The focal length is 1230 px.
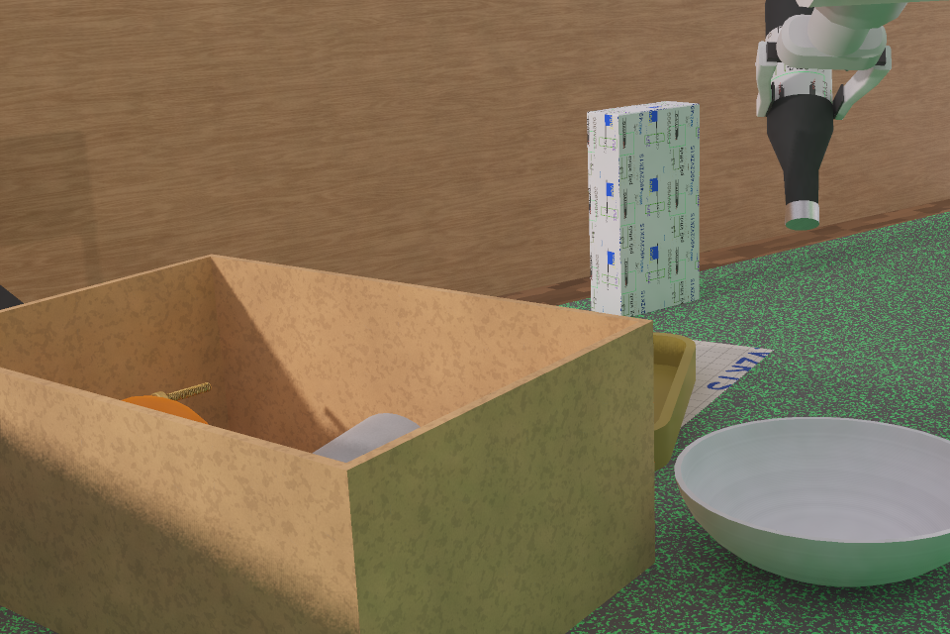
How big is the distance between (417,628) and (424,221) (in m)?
3.58

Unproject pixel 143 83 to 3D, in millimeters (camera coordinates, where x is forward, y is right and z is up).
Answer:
(3408, -917, 646)

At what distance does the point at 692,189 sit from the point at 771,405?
272 millimetres

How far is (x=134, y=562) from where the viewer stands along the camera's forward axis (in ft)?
1.62

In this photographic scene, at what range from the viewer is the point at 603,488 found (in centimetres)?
53.7

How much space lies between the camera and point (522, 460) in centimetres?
48.4

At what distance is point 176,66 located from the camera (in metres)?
3.45

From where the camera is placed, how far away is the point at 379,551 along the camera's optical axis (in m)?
0.42

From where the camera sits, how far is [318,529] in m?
0.42

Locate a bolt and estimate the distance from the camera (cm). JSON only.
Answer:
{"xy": [185, 392], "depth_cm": 64.3}

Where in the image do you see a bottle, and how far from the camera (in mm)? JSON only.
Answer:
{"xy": [799, 123], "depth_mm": 1118}

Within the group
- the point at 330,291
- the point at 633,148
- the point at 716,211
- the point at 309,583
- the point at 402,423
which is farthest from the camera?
the point at 716,211

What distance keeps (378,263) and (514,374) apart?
3.35 metres

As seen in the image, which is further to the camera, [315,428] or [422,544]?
[315,428]

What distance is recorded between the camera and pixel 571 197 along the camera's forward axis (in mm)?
4306

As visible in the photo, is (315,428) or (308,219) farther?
(308,219)

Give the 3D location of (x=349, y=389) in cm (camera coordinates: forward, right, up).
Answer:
(68.1, -6.9, -4.0)

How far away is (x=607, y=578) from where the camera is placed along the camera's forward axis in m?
0.55

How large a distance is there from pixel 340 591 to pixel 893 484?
0.33 meters
